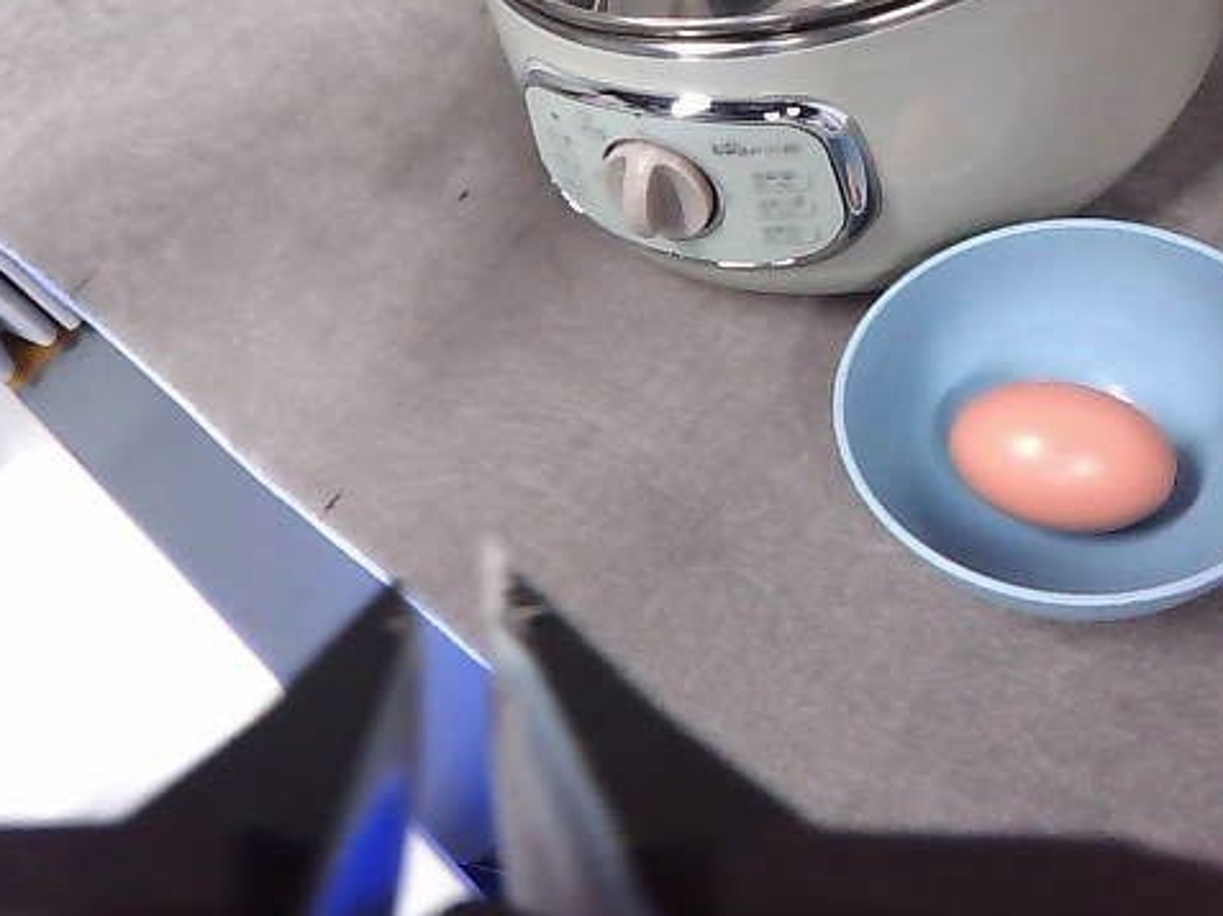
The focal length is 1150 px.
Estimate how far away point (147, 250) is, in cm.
58.0
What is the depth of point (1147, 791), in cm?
30.5
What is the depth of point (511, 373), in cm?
45.5
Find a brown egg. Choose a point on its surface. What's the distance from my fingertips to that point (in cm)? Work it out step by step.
Where the fingertips would meet: pixel (457, 602), depth ~ 13.4 cm
Brown egg: pixel (1060, 455), depth ~ 32.5 cm
Ahead = object depth - fingertip depth = 32.5 - 13.4 = 19.1 cm
Right of the fingertips ~ 16.8 cm
Down from the fingertips ~ -0.5 cm
Straight-line distance = sqrt(ahead**2 + right**2 + down**2) = sqrt(19.1**2 + 16.8**2 + (-0.5)**2) = 25.4 cm
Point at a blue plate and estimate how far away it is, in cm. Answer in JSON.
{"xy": [952, 345], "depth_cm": 36.1}
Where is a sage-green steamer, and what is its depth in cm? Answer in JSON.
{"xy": [978, 150], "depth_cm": 33.5}
